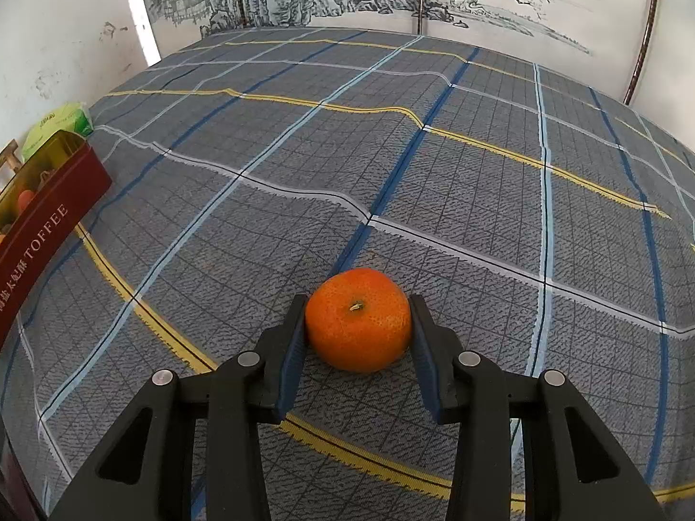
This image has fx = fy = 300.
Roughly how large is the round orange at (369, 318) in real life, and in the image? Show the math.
Real span ≈ 3.7 cm
Edges: (307, 331), (409, 311)
Span in the image = √((409 − 307)² + (331 − 311)²) = 104 px
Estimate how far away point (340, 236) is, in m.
0.15
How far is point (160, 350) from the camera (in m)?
0.11
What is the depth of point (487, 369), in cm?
7.2
